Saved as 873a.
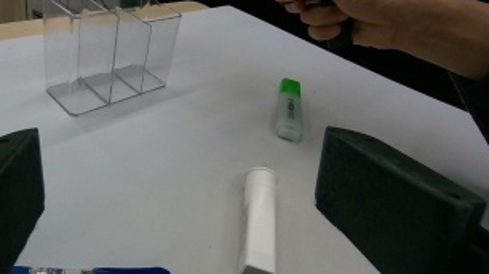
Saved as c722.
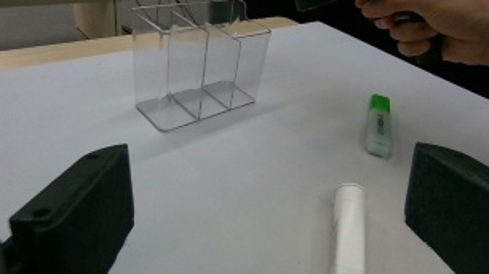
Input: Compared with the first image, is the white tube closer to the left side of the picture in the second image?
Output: no
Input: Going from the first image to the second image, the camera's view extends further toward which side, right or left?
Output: left
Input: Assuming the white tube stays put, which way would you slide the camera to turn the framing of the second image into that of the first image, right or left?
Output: right
